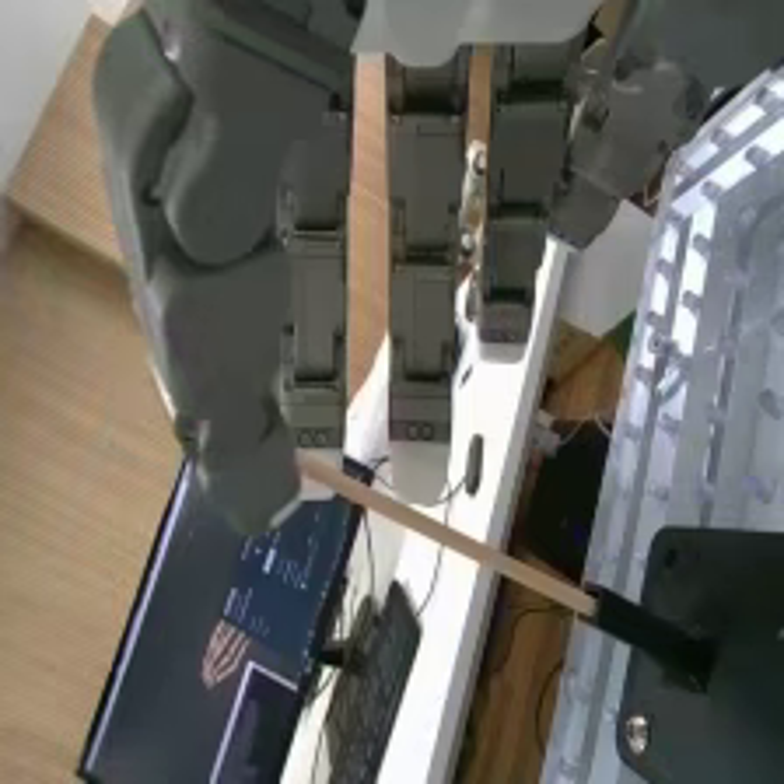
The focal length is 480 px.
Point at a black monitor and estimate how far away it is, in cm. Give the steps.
Location: (215, 663)
Edges: (135, 612), (313, 673)
Apparent size = √((313 - 135)² + (673 - 612)²) = 188 px
True size ≈ 31.9 cm
Depth = focal length · true size / apparent size = 480 · 31.9 / 188 = 81.4 cm
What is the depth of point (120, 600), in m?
2.265
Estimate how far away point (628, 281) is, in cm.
65.9
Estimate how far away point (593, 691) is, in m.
0.216
